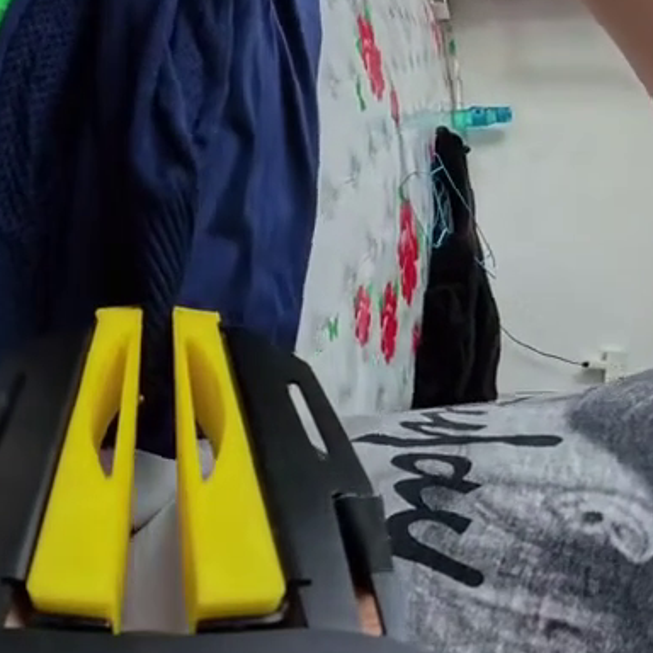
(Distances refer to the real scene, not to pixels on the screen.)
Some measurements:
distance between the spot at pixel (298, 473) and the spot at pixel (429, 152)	133 cm
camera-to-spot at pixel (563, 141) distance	186 cm
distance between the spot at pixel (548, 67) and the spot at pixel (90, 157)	229 cm
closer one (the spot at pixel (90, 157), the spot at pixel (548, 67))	The spot at pixel (90, 157)
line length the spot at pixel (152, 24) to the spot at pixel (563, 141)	209 cm
